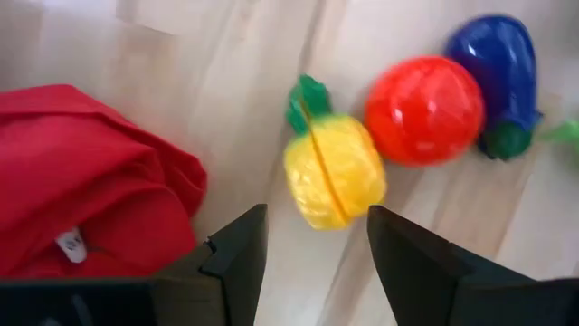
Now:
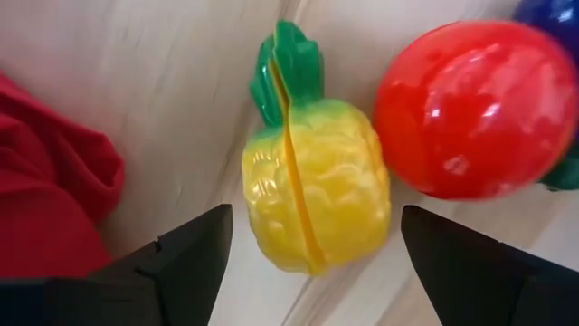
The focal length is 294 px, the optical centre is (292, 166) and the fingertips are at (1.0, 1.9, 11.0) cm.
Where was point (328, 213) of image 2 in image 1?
[347, 184]
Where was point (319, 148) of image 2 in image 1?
[334, 144]
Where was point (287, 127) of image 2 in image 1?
[311, 132]
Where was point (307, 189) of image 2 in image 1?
[330, 170]
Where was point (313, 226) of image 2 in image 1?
[338, 194]
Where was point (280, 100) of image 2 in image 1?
[304, 118]
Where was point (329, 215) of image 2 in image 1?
[348, 185]
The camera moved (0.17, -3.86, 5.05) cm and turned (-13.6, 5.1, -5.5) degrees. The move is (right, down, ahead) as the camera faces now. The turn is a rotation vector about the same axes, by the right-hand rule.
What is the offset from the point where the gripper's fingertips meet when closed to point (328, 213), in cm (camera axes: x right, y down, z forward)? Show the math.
In image 1: (347, 184)
Lens distortion: small
With the camera's turn undone = (347, 184) rotated by (13.6, -5.1, 5.5) degrees = (322, 118)
Disparity in y = 118 - 213 = -95 px
Pixels from centre = 118 - 166 = -48 px
Depth = (focal length * move down - pixels from centre * move ahead) / disparity = (294 * (-3.86) - (-48) * 5.05) / (-95) = (-1134.84 - (-242.4)) / (-95) = -892.44 / (-95) = 9.4 cm
Right of the camera = (x - centre x) * depth / focal length = (328 - 292) * 9.4 / 294 = 1.2 cm
Down from the camera = (y - centre y) * depth / focal length = (213 - 166) * 9.4 / 294 = 1.5 cm
Offset = (right, down, depth) - fingertips = (1.2, 1.5, 9.4) - (1.0, 1.9, 11.0) = (0.2, -0.4, -1.6) cm
Is that point where the fingertips would close? yes
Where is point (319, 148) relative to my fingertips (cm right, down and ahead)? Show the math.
In image 1: (334, 144)
Lens distortion: small
With the camera's turn undone = (334, 144) rotated by (13.6, -5.1, 5.5) degrees = (314, 75)
Disparity in y = 75 - 148 = -73 px
Pixels from centre = 75 - 166 = -91 px
Depth = (focal length * move down - pixels from centre * move ahead) / disparity = (294 * (-3.86) - (-91) * 5.05) / (-73) = (-1134.84 - (-459.55)) / (-73) = -675.29 / (-73) = 9.3 cm
Right of the camera = (x - centre x) * depth / focal length = (319 - 292) * 9.3 / 294 = 0.9 cm
Down from the camera = (y - centre y) * depth / focal length = (148 - 166) * 9.3 / 294 = -0.6 cm
Offset = (right, down, depth) - fingertips = (0.9, -0.6, 9.3) - (1.0, 1.9, 11.0) = (-0.1, -2.5, -1.7) cm
Is that point where the fingertips would close? no
